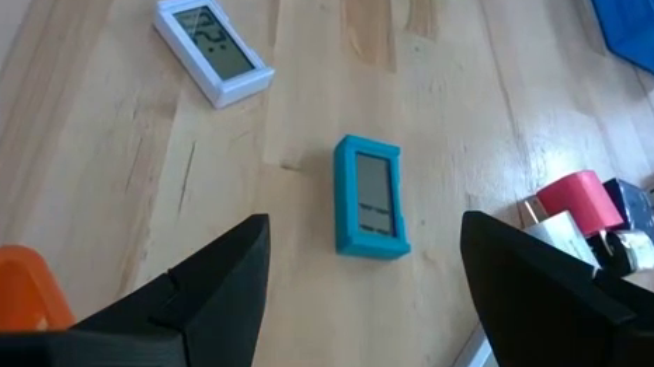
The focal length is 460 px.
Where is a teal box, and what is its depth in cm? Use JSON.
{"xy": [371, 234], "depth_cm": 23.0}
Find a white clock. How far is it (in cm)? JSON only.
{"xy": [230, 73], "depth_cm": 23.7}
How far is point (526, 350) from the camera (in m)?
0.078
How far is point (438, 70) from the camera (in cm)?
33.8
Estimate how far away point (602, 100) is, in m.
0.427
